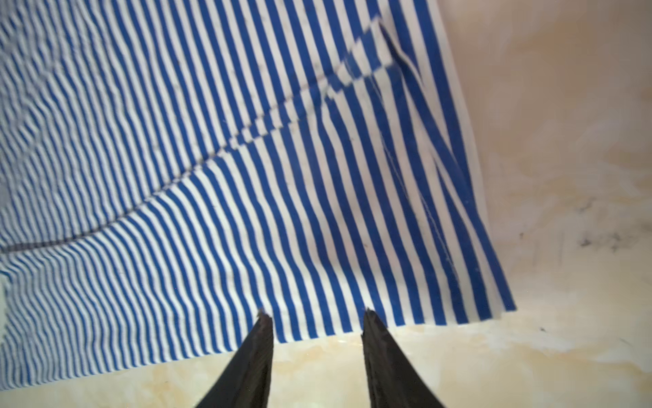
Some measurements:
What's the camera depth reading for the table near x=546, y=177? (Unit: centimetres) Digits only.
9.6
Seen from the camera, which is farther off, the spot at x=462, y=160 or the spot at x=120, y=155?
spot at x=120, y=155
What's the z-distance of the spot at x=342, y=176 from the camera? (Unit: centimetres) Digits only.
11.8
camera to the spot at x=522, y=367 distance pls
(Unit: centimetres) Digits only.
10.7
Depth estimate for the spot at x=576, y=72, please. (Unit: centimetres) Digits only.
9.0
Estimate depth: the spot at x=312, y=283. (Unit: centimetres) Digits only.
12.9
